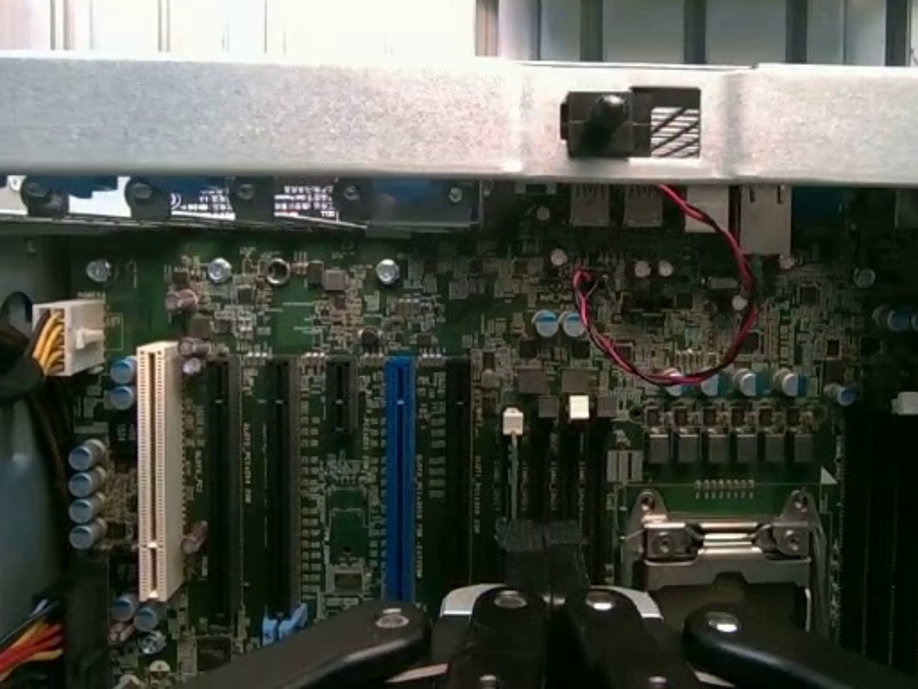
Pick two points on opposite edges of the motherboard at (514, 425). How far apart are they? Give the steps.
Physical size ≈ 28.6 cm
Edges: (89, 457), (911, 396)
Size in the image = √((911 - 89)² + (457 - 396)²) = 824 px
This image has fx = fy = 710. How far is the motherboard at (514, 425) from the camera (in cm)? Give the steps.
Depth = focal length · physical size / size in the image = 710 · 28.6 / 824 = 24.6 cm
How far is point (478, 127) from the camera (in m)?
0.099
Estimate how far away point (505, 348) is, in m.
0.253
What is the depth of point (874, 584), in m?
0.258
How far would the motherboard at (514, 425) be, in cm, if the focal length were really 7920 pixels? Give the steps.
Depth = focal length · physical size / size in the image = 7920 · 28.6 / 824 = 274.9 cm
